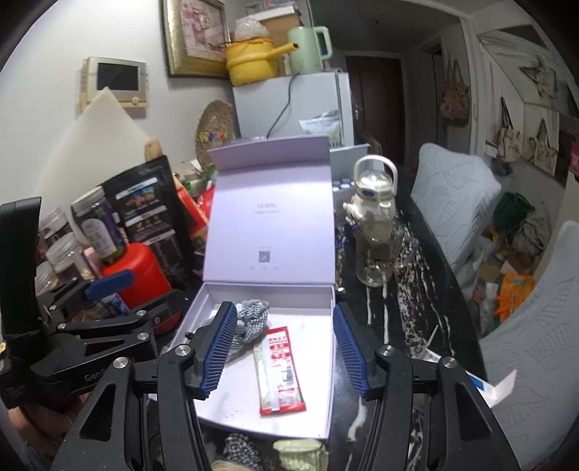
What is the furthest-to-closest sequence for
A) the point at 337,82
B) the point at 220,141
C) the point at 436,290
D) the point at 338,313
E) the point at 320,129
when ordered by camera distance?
the point at 337,82, the point at 220,141, the point at 320,129, the point at 436,290, the point at 338,313

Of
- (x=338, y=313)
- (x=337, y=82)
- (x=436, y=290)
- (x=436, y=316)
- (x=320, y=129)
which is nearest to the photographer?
(x=338, y=313)

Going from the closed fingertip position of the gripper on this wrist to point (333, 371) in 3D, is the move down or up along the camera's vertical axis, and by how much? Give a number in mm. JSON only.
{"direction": "down", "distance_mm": 105}

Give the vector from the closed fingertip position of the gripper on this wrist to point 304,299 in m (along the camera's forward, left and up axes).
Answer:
(0.222, -0.030, -0.047)

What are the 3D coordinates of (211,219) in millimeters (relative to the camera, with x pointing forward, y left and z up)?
(396, 135, 51)

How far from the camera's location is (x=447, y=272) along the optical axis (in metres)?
0.38

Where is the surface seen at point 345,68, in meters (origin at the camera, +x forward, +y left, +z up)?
(2.585, -0.951, 2.799)

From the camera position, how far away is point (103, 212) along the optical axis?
0.25 metres

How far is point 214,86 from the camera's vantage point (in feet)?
2.56

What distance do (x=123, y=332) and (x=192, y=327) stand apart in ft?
0.77

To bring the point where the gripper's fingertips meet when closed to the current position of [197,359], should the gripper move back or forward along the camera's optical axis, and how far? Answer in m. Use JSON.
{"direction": "back", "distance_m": 0.060}

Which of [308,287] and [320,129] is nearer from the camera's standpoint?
[308,287]

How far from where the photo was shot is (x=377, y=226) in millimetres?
386

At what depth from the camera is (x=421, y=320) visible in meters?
0.31

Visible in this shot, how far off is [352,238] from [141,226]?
462 mm

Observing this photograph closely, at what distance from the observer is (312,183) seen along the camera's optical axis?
1.226 ft

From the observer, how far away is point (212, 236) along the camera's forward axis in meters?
0.39

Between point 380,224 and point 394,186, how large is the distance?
0.324 feet

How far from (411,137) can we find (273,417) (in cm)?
387.0

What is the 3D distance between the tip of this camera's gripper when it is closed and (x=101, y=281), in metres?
0.18

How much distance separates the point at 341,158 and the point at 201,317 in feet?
1.67

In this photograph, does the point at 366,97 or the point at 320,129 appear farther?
the point at 366,97

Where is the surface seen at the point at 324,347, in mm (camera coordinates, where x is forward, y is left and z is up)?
(301, -57, -148)

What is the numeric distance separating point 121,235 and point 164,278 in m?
0.11

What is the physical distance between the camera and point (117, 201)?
0.31 metres

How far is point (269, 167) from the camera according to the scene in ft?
1.31

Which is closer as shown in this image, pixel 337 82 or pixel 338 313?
pixel 338 313
